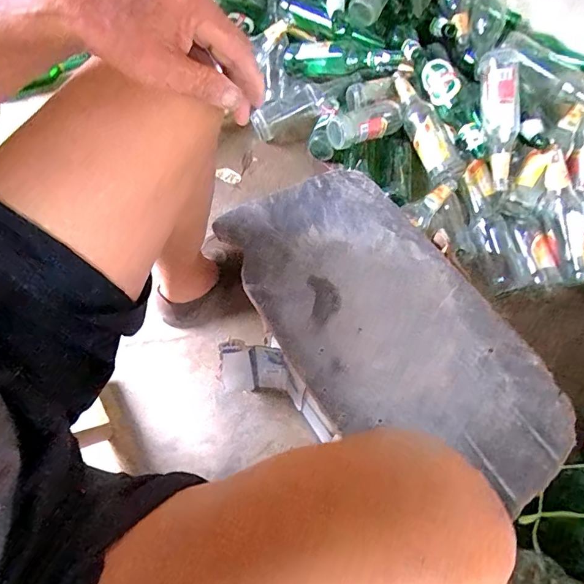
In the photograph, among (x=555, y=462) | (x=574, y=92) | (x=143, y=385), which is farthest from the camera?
(x=574, y=92)

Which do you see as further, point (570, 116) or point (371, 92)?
point (371, 92)

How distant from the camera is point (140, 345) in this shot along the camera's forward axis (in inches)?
30.87

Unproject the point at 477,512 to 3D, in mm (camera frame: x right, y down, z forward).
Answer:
(97, 116, 226)

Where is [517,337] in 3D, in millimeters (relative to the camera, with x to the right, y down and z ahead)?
(313, 64, 606)

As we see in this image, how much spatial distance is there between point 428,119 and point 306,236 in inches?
17.23

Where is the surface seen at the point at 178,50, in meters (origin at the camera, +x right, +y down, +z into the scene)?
(-0.081, -0.172, 0.309)

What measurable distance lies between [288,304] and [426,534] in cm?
40.6

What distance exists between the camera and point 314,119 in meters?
1.046

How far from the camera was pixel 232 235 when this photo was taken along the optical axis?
2.203ft

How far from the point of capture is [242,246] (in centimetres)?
66.8

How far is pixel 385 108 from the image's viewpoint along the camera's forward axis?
0.948m

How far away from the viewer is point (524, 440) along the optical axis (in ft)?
1.772

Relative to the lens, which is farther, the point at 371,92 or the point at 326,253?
the point at 371,92

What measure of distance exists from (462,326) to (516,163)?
0.528 metres

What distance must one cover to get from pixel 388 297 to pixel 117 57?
0.449m

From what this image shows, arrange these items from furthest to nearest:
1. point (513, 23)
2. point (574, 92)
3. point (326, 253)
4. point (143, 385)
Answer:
point (513, 23) > point (574, 92) > point (143, 385) > point (326, 253)

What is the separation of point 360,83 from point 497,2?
31.6 centimetres

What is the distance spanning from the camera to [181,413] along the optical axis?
0.739 meters

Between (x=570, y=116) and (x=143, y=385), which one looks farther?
(x=570, y=116)

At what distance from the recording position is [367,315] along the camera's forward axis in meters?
0.608

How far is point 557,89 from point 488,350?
610mm

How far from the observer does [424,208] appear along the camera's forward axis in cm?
90.0
